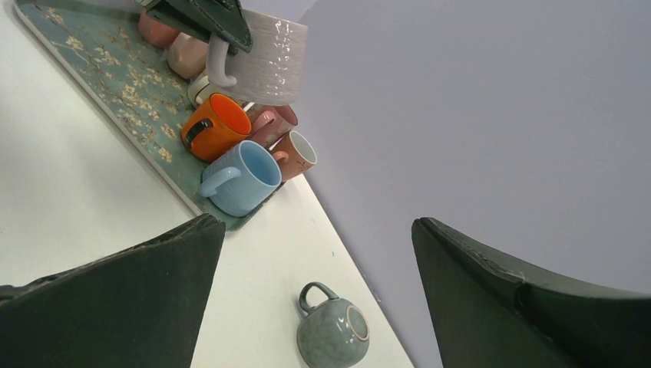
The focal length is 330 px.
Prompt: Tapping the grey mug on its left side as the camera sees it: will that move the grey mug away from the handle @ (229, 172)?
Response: Yes.

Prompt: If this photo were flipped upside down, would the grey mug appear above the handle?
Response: Yes.

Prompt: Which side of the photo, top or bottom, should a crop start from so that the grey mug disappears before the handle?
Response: Bottom.

